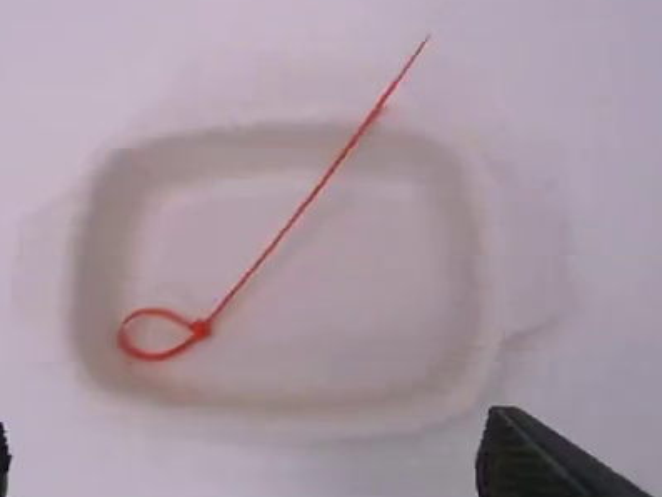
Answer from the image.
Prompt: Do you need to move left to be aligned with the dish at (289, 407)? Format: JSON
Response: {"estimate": false}

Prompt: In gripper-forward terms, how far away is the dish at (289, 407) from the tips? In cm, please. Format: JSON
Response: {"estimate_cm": 15.4}

